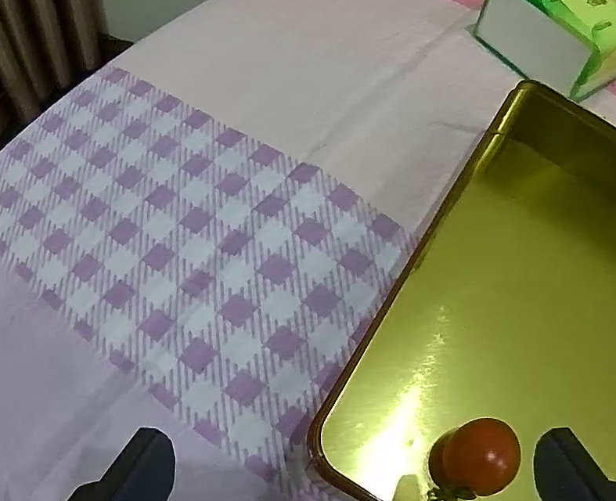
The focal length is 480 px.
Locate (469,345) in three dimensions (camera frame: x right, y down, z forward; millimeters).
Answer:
(73, 43, 208)

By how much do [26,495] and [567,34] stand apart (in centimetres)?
40.4

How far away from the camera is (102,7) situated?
0.945 meters

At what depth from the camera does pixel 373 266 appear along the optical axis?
0.743 ft

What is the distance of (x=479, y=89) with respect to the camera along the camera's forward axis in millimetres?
305

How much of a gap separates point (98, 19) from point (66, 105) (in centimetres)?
89.1

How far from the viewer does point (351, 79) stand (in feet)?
0.978

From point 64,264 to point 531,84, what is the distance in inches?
10.42

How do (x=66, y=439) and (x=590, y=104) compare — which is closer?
(x=66, y=439)

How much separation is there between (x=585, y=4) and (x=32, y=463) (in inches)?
17.30

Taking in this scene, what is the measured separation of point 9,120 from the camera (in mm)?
929

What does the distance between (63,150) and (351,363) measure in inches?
8.42

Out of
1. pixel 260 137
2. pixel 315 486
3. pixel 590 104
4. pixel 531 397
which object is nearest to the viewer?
pixel 315 486

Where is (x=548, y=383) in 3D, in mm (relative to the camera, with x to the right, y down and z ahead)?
(112, 61, 200)

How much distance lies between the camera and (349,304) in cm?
21.5

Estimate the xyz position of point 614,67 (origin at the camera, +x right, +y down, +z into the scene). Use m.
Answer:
(0.233, -0.151, 0.303)

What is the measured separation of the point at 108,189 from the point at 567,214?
258 mm

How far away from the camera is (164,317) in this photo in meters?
0.208

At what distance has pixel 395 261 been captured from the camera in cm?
22.8

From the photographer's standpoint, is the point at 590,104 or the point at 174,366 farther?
the point at 590,104

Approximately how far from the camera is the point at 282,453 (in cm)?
18.0

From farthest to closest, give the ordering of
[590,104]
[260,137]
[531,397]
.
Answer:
[590,104], [260,137], [531,397]

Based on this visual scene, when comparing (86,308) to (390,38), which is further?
(390,38)
